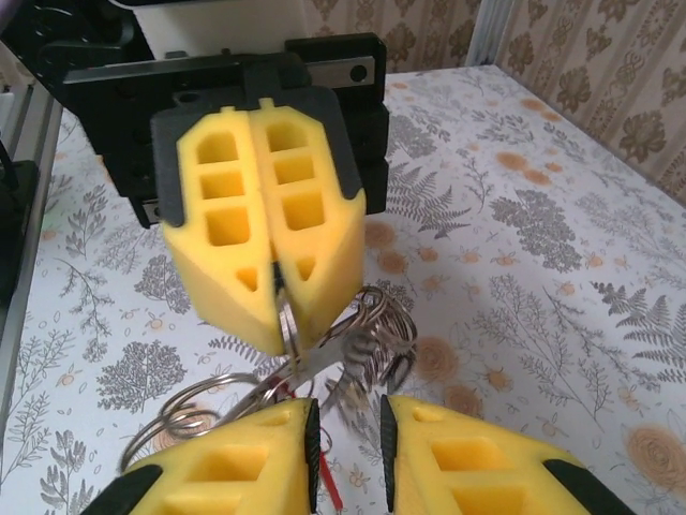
Is the red tag at (329, 486) positioned to the left or right of the gripper in this frame? Answer: Left
Estimate how much forward motion is left before the fingertips draw even with the red tag at (329, 486). Answer: 11.2 cm
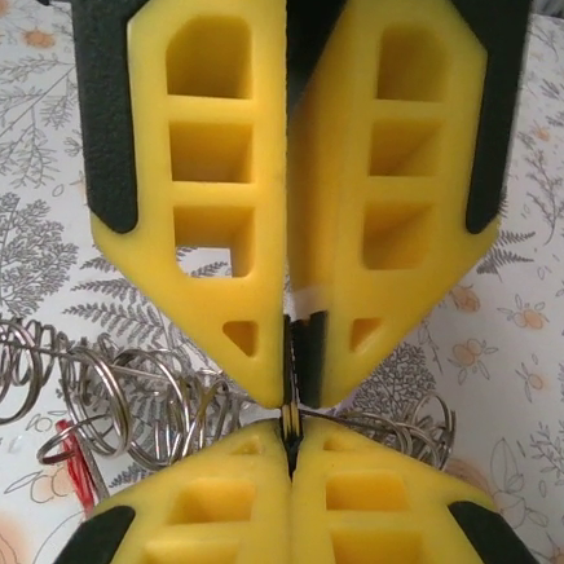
Is the red-tagged key at (88, 485) positioned to the left or right of the gripper in this frame? Answer: Left
Estimate how much forward motion is left before the fingertips draw even with the red-tagged key at (88, 485). Answer: 6.4 cm
